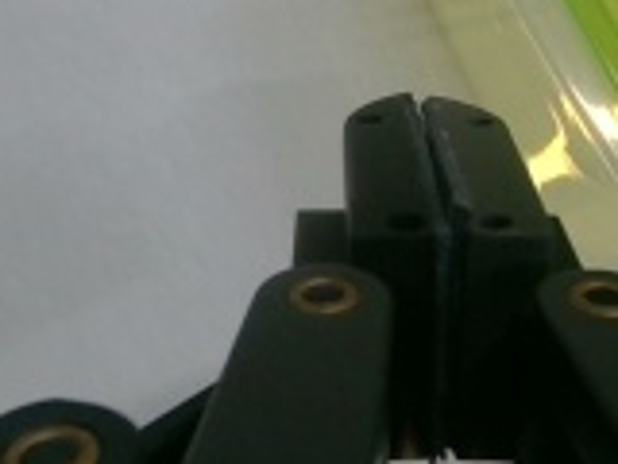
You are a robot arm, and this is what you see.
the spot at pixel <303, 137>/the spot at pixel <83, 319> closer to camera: the spot at pixel <83, 319>
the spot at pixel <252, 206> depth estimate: 5.9 inches
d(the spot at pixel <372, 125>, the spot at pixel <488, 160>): 0.7 inches
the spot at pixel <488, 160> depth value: 3.8 inches
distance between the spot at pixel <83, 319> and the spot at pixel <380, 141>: 2.4 inches
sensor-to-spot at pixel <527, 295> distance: 3.2 inches
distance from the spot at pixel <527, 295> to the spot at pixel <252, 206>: 3.0 inches
